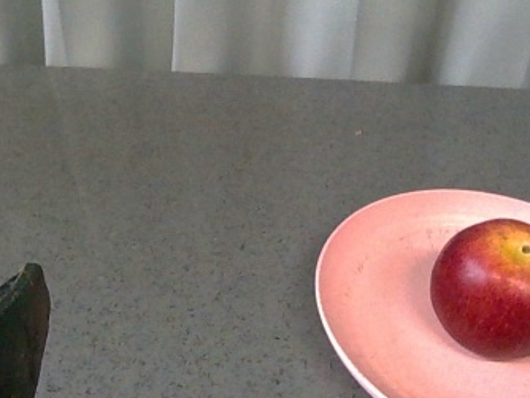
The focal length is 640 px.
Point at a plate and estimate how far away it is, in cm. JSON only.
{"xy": [399, 338], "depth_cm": 39.5}
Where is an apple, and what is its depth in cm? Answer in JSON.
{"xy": [499, 284], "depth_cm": 35.0}
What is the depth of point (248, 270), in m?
0.455
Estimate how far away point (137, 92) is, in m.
0.713
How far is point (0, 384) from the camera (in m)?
0.084
